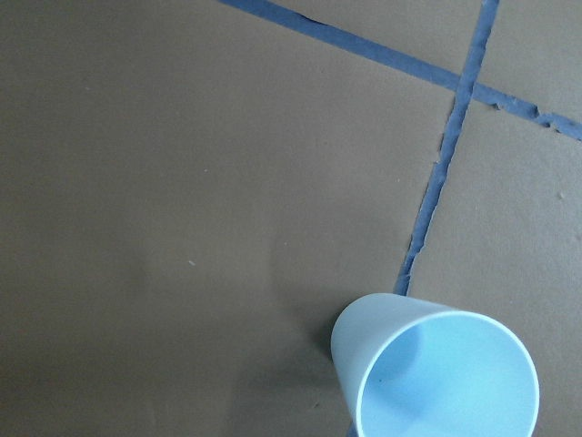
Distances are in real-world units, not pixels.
Pixel (73,350) and pixel (441,238) sit about 0.214 m from each other.
The distance separating pixel (318,404) and pixel (6,27) is roughly 0.260 m.
The distance separating pixel (195,72) and pixel (459,228) is roughly 0.174 m.
The camera depth at pixel (6,27) is 0.212 m.
The photo places pixel (318,404) at a depth of 0.244 m.
Relative to the camera, pixel (195,72) sits at a depth of 0.225 m.
